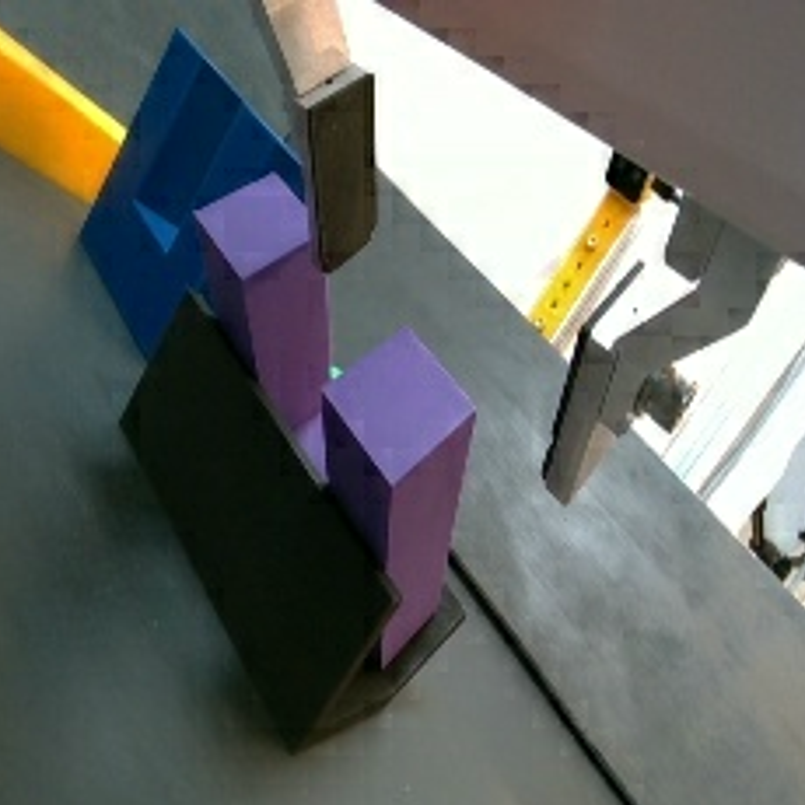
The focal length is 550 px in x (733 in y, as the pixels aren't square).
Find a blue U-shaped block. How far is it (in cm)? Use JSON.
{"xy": [194, 141], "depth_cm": 28.4}
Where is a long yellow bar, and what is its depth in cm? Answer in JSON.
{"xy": [19, 103], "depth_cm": 29.3}
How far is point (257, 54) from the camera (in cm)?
56.8
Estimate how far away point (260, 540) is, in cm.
17.4
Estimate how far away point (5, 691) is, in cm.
11.4
